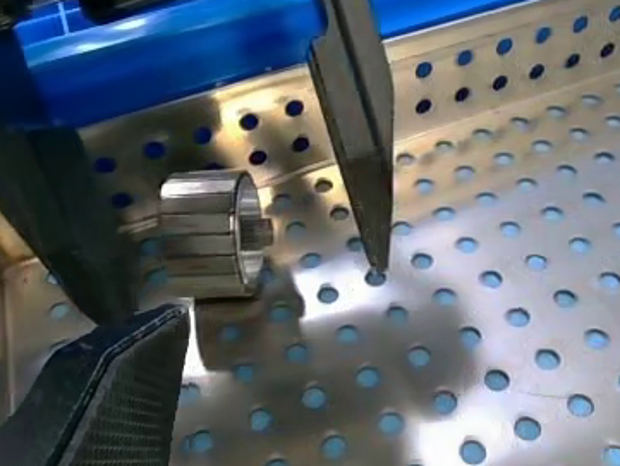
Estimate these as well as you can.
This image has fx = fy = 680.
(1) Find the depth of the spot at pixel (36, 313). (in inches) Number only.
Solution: 7.9
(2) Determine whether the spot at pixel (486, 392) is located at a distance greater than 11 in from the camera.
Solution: No.
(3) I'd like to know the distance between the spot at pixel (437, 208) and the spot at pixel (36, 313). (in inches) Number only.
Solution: 4.9
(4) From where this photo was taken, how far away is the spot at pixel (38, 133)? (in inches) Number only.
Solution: 5.9
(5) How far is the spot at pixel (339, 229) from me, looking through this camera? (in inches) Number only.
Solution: 8.2
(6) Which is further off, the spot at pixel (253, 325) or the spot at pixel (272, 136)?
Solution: spot at pixel (272, 136)
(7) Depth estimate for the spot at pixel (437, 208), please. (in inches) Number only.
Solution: 8.3
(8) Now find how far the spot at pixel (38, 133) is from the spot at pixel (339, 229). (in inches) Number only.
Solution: 3.6
